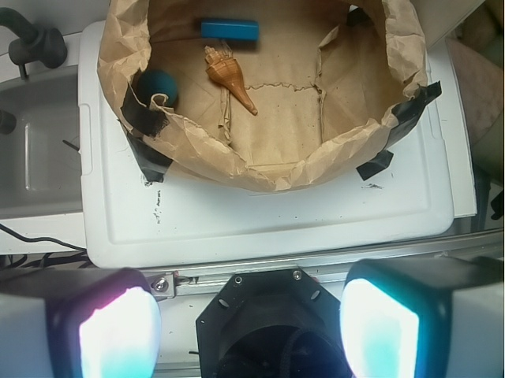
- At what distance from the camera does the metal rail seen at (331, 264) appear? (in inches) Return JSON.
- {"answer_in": 11.0}
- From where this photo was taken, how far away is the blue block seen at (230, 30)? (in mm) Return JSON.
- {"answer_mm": 269}
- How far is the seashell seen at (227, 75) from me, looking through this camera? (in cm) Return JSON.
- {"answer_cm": 26.8}
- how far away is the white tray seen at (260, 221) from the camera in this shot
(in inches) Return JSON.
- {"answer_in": 11.2}
